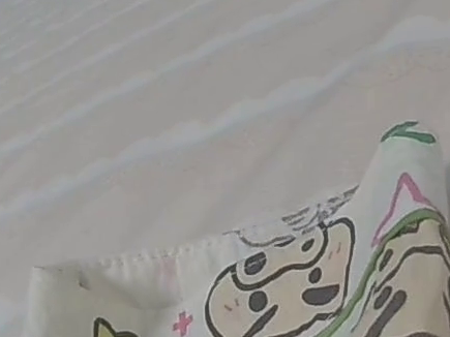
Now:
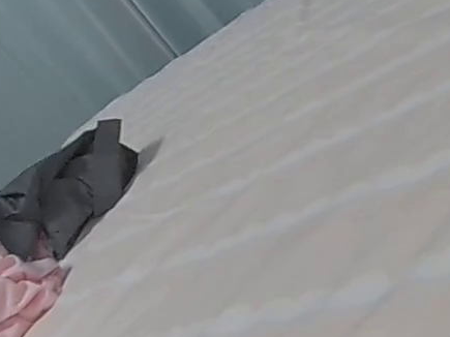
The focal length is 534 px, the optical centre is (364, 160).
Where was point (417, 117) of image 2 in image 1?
[218, 60]
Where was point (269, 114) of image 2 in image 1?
[66, 58]
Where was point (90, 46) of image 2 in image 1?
out of view
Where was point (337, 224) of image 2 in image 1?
[114, 191]
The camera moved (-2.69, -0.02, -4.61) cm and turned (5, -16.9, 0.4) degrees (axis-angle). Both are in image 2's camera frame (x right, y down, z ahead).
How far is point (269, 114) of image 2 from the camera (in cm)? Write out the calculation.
Same point in image 1: (66, 58)
Lens distortion: too large to triangulate
Depth by eye ~ 52.3 cm
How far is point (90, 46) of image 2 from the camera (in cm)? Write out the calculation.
Same point in image 1: out of view, so can't triangulate
Depth by eye ~ 166.8 cm
